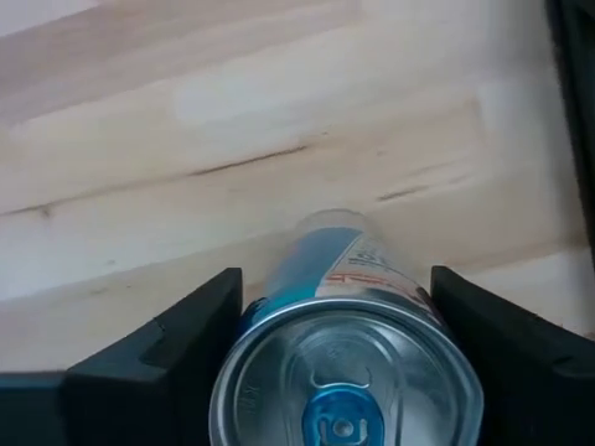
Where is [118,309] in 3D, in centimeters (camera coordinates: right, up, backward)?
(-10.6, -5.1, -23.6)

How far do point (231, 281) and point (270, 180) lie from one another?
4.95 inches

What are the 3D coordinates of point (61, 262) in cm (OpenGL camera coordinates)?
(-13.9, -2.3, -23.5)

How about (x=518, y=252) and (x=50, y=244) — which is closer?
(x=518, y=252)

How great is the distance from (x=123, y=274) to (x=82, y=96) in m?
0.102

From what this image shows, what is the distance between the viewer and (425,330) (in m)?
0.074

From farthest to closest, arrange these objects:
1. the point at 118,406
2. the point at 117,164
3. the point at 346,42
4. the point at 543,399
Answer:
the point at 117,164
the point at 346,42
the point at 543,399
the point at 118,406

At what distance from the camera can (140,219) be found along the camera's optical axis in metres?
0.225

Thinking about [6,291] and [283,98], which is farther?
[6,291]

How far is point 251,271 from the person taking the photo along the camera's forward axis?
0.224 m

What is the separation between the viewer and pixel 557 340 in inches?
2.72

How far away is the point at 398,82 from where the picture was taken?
20.1cm

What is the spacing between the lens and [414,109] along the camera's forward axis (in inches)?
7.99

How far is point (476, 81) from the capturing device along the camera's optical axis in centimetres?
19.8

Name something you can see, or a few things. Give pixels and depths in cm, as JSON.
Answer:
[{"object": "slim silver-and-blue can", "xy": [336, 265], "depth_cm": 9.0}]

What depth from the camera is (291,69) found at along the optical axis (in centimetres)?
20.5

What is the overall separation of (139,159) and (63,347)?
12.8 cm

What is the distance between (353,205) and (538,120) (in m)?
0.102
